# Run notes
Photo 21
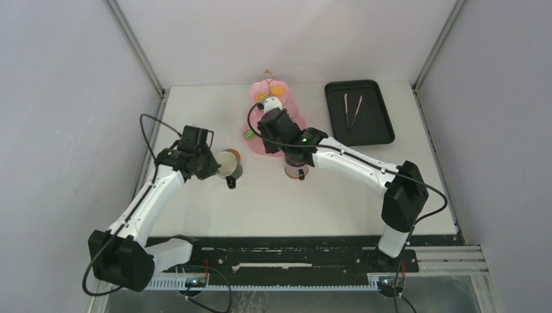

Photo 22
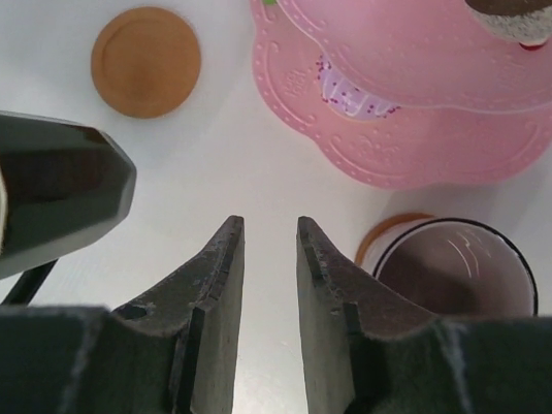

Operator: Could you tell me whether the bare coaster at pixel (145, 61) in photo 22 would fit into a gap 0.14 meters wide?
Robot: yes
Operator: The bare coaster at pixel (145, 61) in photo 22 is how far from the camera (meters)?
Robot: 0.353
